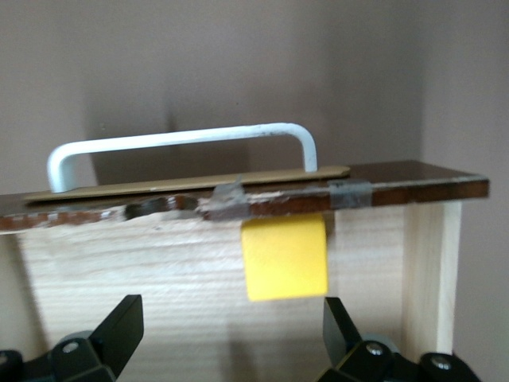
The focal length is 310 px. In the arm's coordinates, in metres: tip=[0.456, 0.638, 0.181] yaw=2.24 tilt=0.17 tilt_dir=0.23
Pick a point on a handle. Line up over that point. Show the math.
Handle: at (183, 138)
Going straight down, the gripper lands at: (241, 279)
Gap right in the picture ~ -0.034 m
Gap up in the picture ~ 0.084 m
Picture right, in the arm's axes = (cos(yaw), sin(yaw)) = (cos(2.24), sin(2.24)) = (-0.620, 0.784)
Picture up, in the arm's axes = (-sin(yaw), cos(yaw)) = (-0.784, -0.620)
Move = gap right * picture right + gap up * picture up = -0.034 * (-0.620, 0.784) + 0.084 * (-0.784, -0.620) = (-0.045, -0.079) m
New position = tip + move = (0.456, 0.638) + (-0.045, -0.079) = (0.411, 0.559) m
Length of the move = sqrt((-0.045)**2 + (-0.079)**2) = 0.091 m
Already lined up (within 0.02 m)? 0.091 >= 0.02, so no
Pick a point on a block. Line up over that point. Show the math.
Block: at (285, 259)
Going straight down, the gripper lands at: (241, 279)
Gap right in the picture ~ 0.027 m
Gap up in the picture ~ 0.015 m
Picture right, in the arm's axes = (cos(yaw), sin(yaw)) = (cos(2.24), sin(2.24)) = (-0.620, 0.784)
Picture up, in the arm's axes = (-sin(yaw), cos(yaw)) = (-0.784, -0.620)
Move = gap right * picture right + gap up * picture up = 0.027 * (-0.620, 0.784) + 0.015 * (-0.784, -0.620) = (-0.029, 0.012) m
New position = tip + move = (0.456, 0.638) + (-0.029, 0.012) = (0.427, 0.650) m
Length of the move = sqrt((-0.029)**2 + 0.012**2) = 0.031 m
Already lined up (within 0.02 m)? 0.031 >= 0.02, so no
